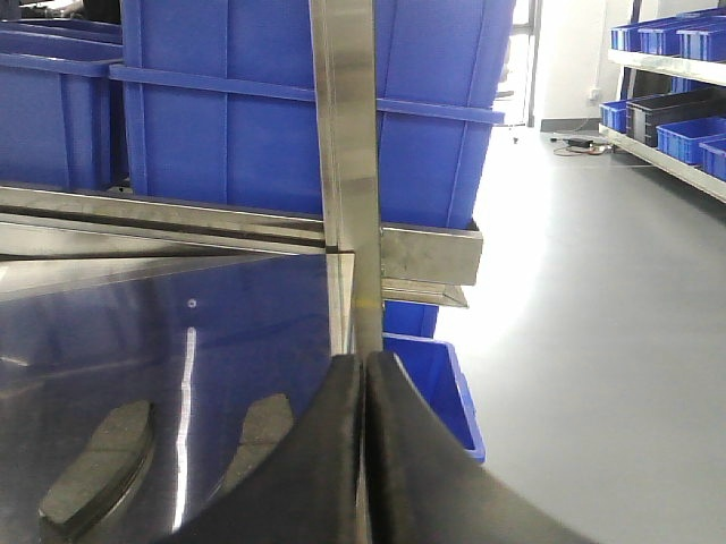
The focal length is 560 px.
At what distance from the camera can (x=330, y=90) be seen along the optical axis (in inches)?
23.64

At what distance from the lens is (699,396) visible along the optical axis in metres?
1.936

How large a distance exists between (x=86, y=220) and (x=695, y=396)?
199.2cm

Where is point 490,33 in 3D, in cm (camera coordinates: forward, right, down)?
(69.1, 15.4, -27.0)

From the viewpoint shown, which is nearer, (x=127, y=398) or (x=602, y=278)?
(x=127, y=398)

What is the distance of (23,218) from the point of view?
68.4cm

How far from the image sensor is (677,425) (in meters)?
1.780

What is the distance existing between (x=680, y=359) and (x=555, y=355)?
0.462 m

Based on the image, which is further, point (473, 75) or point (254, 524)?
point (473, 75)

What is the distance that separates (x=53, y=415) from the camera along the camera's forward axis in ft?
1.266

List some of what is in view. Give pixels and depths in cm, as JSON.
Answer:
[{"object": "smaller blue bin", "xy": [442, 392], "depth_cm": 124.6}, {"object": "stainless-steel upright post", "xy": [347, 170], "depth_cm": 63.0}]

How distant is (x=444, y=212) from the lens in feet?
2.529

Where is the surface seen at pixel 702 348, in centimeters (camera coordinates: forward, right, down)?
(223.1, 132.8, 37.2)

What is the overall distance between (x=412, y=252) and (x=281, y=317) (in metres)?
0.283

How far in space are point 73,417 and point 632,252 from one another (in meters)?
3.174

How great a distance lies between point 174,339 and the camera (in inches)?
18.93

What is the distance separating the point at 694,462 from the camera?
63.75 inches

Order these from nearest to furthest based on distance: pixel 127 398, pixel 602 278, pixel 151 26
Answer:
1. pixel 127 398
2. pixel 151 26
3. pixel 602 278
